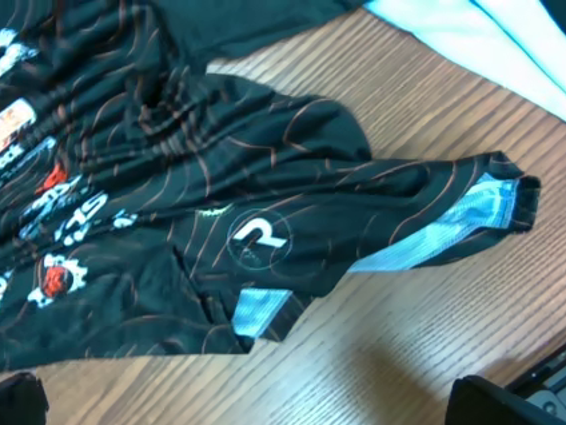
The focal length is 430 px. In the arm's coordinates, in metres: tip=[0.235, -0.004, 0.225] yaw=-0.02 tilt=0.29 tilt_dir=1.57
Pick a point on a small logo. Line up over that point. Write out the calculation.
Small logo: at (259, 229)
Going straight down, the gripper lands at: (249, 247)
Gap right in the image ≈ 0.008 m
Gap up in the image ≈ 0.013 m
Image right, in the arm's axes = (cos(yaw), sin(yaw)) = (cos(-0.02), sin(-0.02)) = (1.000, -0.020)
Image up, in the arm's axes = (-sin(yaw), cos(yaw)) = (0.020, 1.000)
Move = gap right × image right + gap up × image up = 0.008 × (1.000, -0.020) + 0.013 × (0.020, 1.000) = (0.008, 0.013) m
New position = tip + move = (0.235, -0.004) + (0.008, 0.013) = (0.243, 0.009) m
Length of the move = √(0.008² + 0.013²) = 0.015 m
Already lined up (within 0.02 m)? 0.015 < 0.02, so yes
